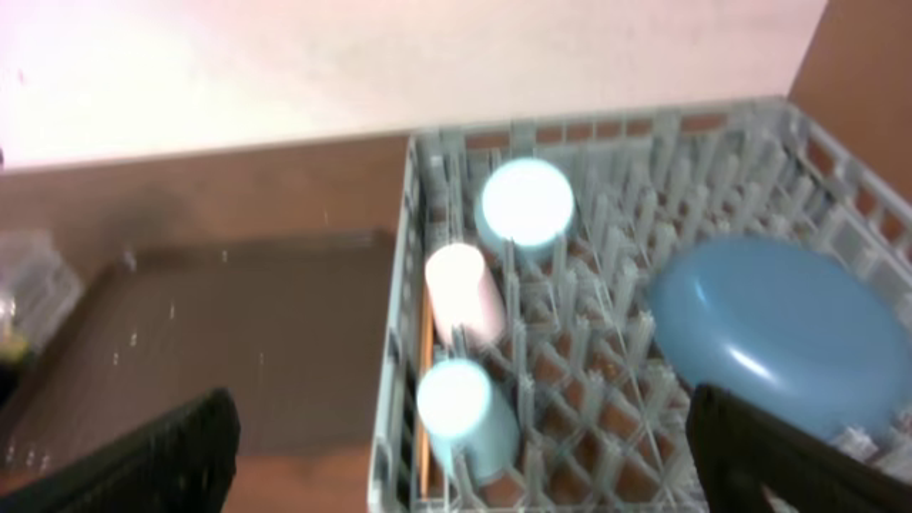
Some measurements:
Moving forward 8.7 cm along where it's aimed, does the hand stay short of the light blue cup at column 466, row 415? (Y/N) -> Y
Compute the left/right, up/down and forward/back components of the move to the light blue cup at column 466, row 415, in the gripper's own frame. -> right by 0.9 cm, down by 16.0 cm, forward by 17.0 cm
